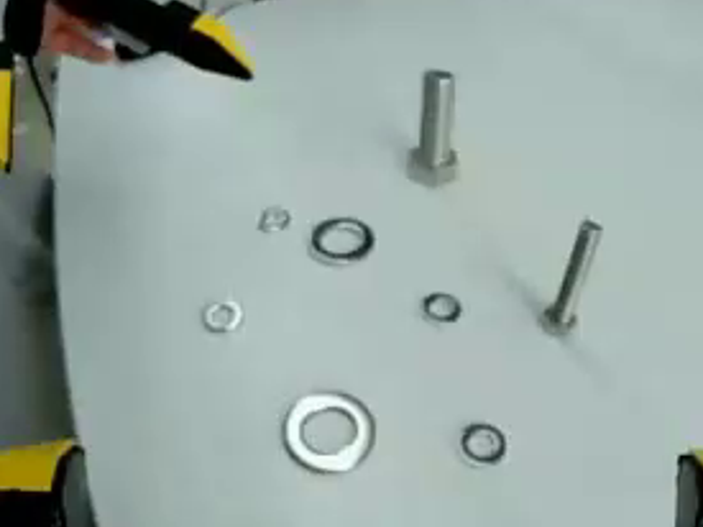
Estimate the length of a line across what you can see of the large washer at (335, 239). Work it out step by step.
True span ~ 3.4 cm
Edge pixels: (310, 239), (374, 239)
Span in the image = 374 - 310 = 64 px
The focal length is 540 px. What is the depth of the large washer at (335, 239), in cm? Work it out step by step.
Depth = focal length * true span / span in the image = 540 * 3.4 / 64 = 28.7 cm
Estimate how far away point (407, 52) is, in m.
0.478
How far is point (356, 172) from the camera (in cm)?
33.7
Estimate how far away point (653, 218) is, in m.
0.299
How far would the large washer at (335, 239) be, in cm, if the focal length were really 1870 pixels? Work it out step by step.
Depth = focal length * true span / span in the image = 1870 * 3.4 / 64 = 99.3 cm
